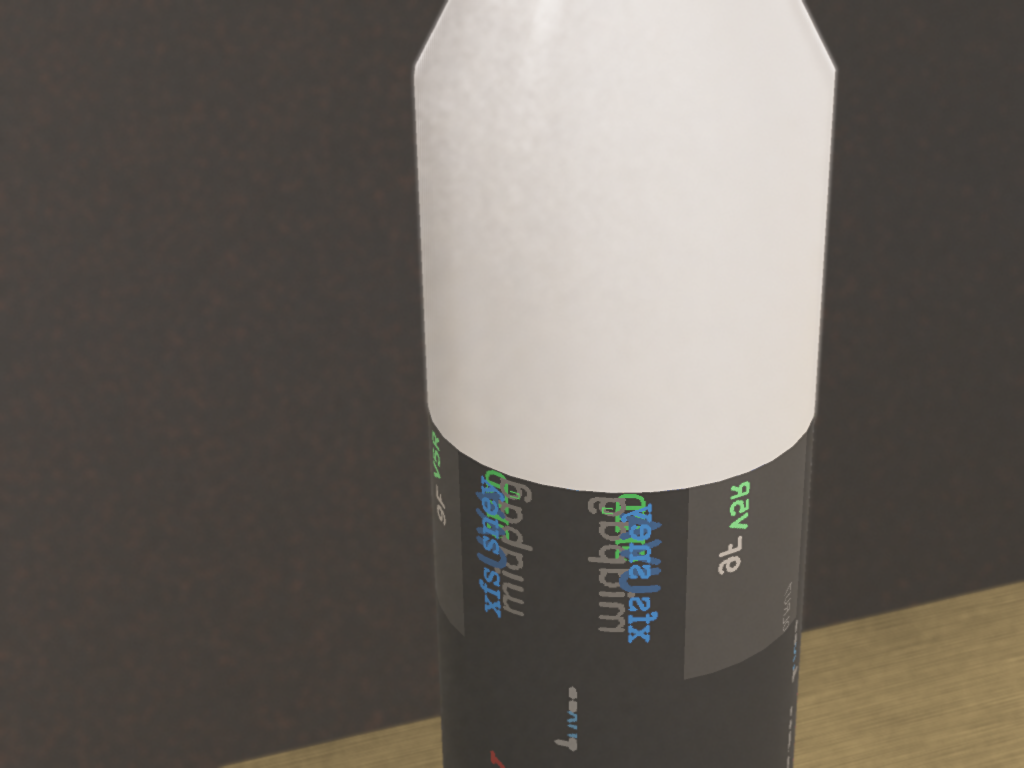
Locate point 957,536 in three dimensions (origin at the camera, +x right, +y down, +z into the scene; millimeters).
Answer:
(251, 86, 1103)

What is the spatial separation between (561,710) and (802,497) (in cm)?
7.2

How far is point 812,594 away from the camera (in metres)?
1.084

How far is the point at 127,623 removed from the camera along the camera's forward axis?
37.10 inches

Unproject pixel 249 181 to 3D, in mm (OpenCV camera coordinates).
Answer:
(-116, -90, 865)

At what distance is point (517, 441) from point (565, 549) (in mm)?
26

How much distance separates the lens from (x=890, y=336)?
3.362ft

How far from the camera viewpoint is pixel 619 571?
1.366 ft

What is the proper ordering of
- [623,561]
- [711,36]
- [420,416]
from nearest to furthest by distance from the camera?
[711,36]
[623,561]
[420,416]

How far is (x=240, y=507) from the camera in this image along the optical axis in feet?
3.070

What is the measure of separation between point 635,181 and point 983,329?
0.706 meters

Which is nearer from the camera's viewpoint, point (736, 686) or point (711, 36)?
point (711, 36)

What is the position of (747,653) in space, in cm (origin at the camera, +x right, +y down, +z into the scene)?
(5.3, 6.0, 43.7)

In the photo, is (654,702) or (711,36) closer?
(711,36)

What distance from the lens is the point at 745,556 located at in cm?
42.4

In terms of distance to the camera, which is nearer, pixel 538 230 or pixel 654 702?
pixel 538 230

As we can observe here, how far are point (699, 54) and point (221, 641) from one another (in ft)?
2.121

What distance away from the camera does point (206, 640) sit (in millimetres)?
962

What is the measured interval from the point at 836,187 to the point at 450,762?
56.0cm

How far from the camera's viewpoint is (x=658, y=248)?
0.382m

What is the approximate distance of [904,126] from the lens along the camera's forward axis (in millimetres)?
971

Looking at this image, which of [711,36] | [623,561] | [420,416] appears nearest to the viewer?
[711,36]

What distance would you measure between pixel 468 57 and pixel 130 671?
0.629 metres
